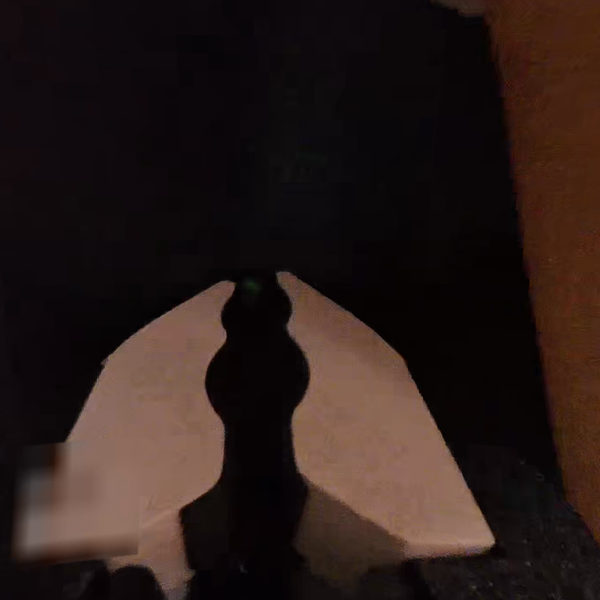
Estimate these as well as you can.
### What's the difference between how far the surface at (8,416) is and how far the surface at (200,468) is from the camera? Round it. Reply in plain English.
By about 2 inches.

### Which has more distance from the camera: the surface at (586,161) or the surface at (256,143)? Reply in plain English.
I think the surface at (256,143).

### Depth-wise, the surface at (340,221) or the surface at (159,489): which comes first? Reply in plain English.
The surface at (159,489), it seems.

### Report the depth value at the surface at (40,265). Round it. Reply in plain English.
6 inches from the camera.

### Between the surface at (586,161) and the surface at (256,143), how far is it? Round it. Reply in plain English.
Roughly 5 inches in a straight line.

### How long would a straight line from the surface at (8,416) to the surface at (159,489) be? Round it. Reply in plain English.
About 3 inches, straight-line.

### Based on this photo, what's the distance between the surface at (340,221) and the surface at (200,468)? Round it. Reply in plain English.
Estimated: 5 inches.

